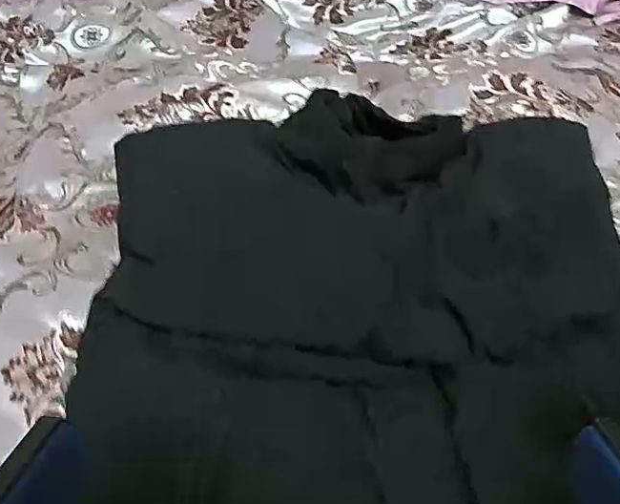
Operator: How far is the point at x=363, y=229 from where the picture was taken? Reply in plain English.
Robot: In this image, the depth of the point at x=363, y=229 is roughly 54.5 cm.
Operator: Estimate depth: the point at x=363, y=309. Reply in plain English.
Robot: Looking through the camera, the point at x=363, y=309 is about 46.5 cm away.
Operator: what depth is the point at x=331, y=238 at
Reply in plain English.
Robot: From the viewpoint of this photo, the point at x=331, y=238 is 52.8 cm away.
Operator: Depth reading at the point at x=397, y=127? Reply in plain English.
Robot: From the lens, the point at x=397, y=127 is about 62.7 cm away.
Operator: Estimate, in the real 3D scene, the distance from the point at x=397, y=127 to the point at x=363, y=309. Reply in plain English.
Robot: The Euclidean distance from the point at x=397, y=127 to the point at x=363, y=309 measures 24.8 cm.
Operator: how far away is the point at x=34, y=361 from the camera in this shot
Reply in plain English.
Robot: The point at x=34, y=361 sits 42.1 cm from the camera.
